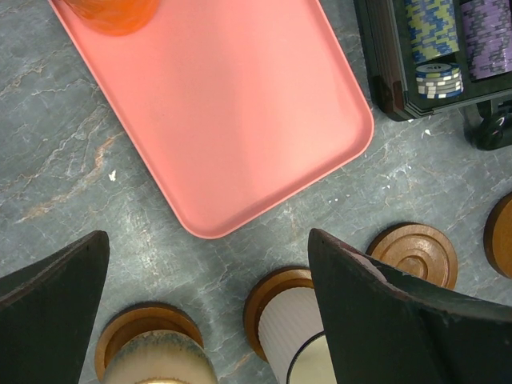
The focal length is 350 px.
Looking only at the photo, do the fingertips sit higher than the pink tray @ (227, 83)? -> no
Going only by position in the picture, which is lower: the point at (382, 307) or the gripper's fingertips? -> the point at (382, 307)
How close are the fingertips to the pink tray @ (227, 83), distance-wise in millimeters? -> approx. 225 mm
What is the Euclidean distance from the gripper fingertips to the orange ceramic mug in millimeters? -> approx. 211 mm
